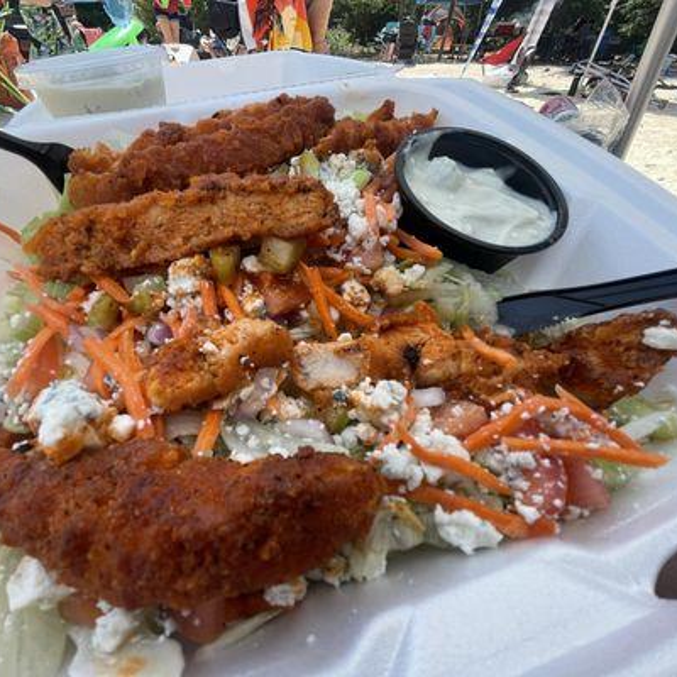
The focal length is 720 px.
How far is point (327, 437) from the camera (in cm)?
20.1
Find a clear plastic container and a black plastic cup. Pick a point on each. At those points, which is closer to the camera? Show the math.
Clear plastic container: pixel (97, 80), depth ≈ 35.2 cm
Black plastic cup: pixel (478, 159), depth ≈ 29.2 cm
Depths: 29.2 < 35.2
Answer: black plastic cup
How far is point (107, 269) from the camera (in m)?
0.234
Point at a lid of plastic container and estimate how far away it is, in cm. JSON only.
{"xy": [90, 66], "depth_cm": 35.2}
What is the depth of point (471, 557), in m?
0.177
